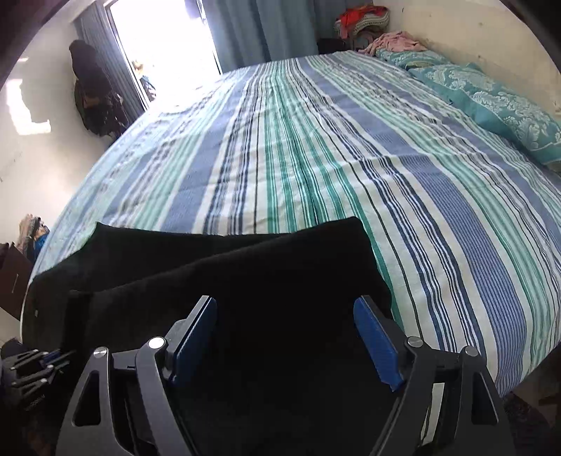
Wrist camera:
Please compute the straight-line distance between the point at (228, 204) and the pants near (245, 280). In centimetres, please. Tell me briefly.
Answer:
About 13.2 centimeters, straight-line.
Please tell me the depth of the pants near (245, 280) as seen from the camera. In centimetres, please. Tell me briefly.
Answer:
Looks like 14.8 centimeters.
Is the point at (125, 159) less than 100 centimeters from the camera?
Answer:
yes
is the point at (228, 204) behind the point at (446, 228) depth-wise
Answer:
yes
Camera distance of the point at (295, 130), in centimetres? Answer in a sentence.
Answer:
It's about 36.2 centimeters away.
